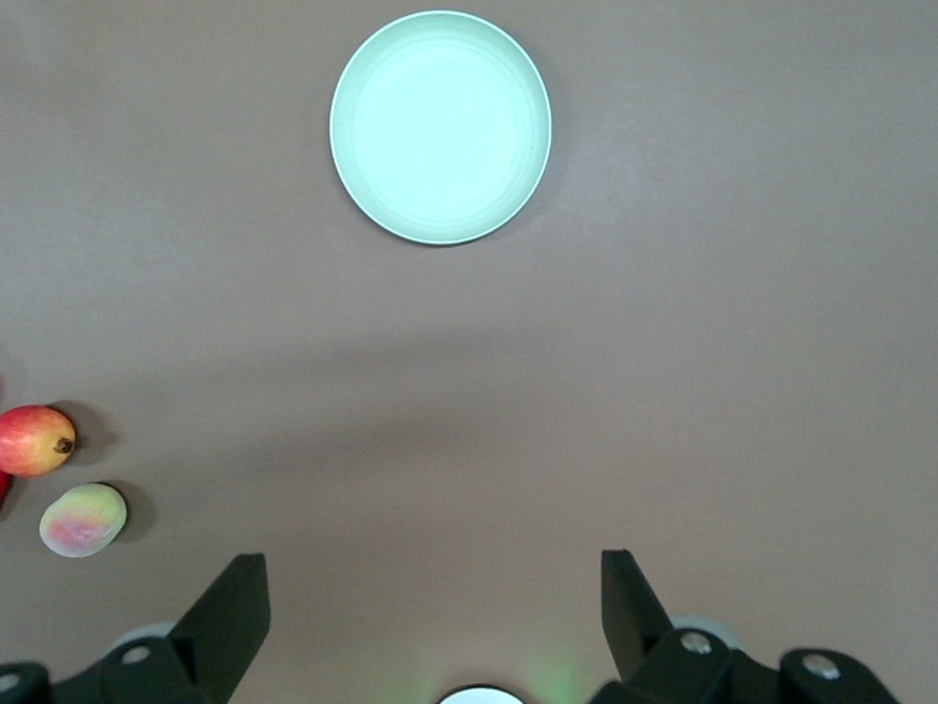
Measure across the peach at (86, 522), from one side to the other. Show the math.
Real size ≈ 7.2 cm
Edges: (61, 497), (108, 544)
Size in the image = √((108 - 61)² + (544 - 497)²) = 66 px
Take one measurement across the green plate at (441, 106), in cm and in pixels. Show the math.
Real size ≈ 22.3 cm
Edges: (330, 127), (550, 127)
Size in the image = 550 - 330 = 220 px
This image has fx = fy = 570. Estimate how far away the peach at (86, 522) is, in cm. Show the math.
Depth = focal length × real size / size in the image = 570 × 7.2 / 66 = 62.2 cm
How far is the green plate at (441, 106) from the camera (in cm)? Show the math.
Depth = focal length × real size / size in the image = 570 × 22.3 / 220 = 57.8 cm
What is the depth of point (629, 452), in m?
0.646
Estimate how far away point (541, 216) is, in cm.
60.1
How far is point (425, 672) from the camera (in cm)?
70.6
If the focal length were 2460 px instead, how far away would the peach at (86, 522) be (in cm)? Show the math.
Depth = focal length × real size / size in the image = 2460 × 7.2 / 66 = 268.4 cm
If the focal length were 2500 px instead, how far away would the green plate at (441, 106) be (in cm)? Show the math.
Depth = focal length × real size / size in the image = 2500 × 22.3 / 220 = 253.4 cm
